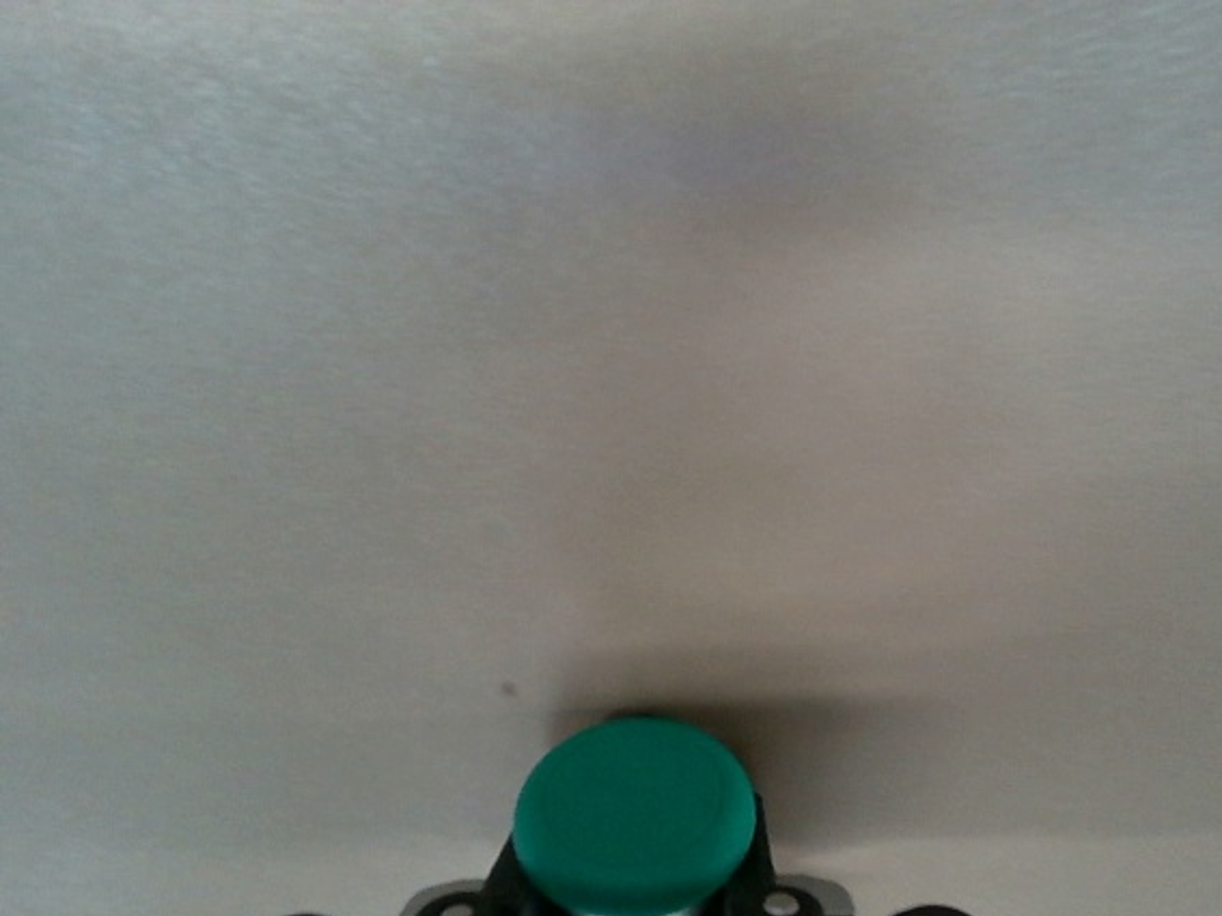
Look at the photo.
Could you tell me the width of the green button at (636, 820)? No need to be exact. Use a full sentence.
For the green button at (636, 820), the width is 0.03 meters.
